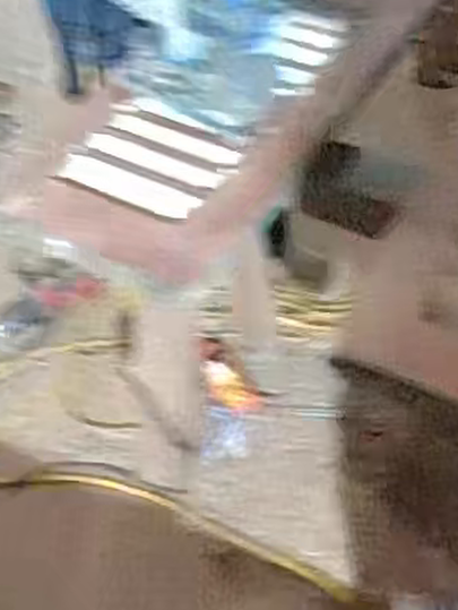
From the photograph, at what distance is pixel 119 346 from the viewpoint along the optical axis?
1.674m

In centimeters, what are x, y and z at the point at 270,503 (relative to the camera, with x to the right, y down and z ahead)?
(7.0, 31.5, 147.0)

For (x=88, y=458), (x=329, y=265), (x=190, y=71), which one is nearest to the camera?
(x=190, y=71)

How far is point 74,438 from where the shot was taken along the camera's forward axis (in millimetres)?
1573

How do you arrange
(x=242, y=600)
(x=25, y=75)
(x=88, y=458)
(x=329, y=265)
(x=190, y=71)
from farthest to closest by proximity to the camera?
(x=25, y=75) > (x=329, y=265) > (x=88, y=458) > (x=242, y=600) > (x=190, y=71)

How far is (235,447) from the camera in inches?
59.83

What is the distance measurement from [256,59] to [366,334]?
1.046 ft

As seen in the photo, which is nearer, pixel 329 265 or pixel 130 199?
pixel 130 199

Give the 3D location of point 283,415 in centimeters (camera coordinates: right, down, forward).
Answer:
(9.6, 19.0, 156.4)

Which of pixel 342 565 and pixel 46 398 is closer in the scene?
pixel 342 565

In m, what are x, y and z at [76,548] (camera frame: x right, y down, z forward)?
(-0.238, 0.377, 1.472)

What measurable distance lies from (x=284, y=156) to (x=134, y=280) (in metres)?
0.218

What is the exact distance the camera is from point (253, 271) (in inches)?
66.39

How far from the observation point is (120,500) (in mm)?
1500

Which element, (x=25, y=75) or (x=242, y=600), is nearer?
(x=242, y=600)

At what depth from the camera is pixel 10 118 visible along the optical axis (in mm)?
2080

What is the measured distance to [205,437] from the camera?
152.5 centimetres

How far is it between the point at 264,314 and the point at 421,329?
94.5 centimetres

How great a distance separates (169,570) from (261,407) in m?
0.304

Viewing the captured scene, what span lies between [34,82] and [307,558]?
1.348 m

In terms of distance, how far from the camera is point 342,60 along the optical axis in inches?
40.52

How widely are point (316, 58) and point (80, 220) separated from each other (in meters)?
0.372

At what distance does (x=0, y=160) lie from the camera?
204.7 cm
